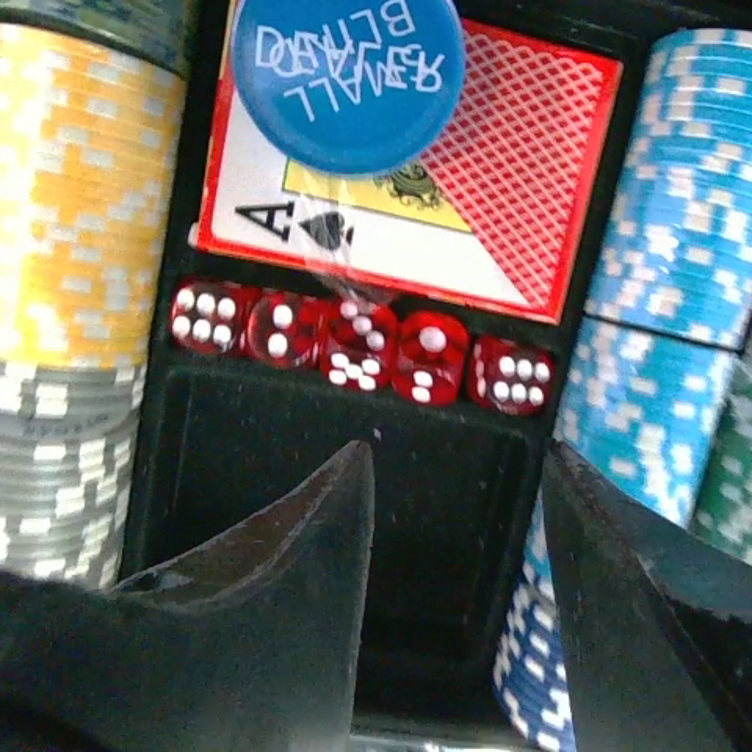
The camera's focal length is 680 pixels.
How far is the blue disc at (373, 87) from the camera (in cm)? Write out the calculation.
Physical span ≈ 4.8 cm
Endpoints: (237, 87), (461, 87)
Span in pixels = 461 − 237 = 224 px
Depth = focal length × physical span ÷ span in pixels = 680 × 4.8 ÷ 224 = 14.6 cm
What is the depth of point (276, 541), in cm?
8.9
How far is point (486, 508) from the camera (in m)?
0.20
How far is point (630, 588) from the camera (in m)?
0.07
